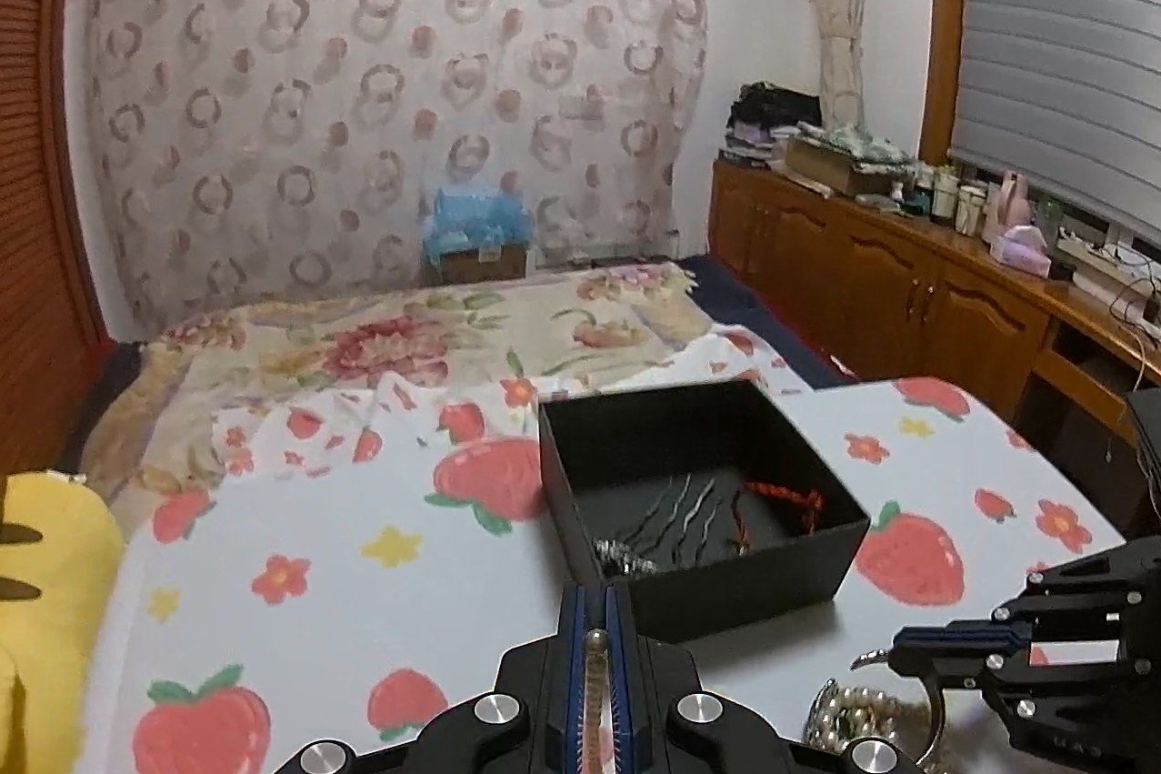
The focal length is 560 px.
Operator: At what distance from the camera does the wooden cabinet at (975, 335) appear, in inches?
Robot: 46.0 in from the camera.
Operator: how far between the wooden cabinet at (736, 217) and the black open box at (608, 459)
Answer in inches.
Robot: roughly 81.2 in
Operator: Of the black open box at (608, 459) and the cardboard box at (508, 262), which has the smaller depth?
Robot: That would be the black open box.
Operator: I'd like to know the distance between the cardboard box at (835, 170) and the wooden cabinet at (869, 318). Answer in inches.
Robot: Roughly 19.4 in in a straight line.
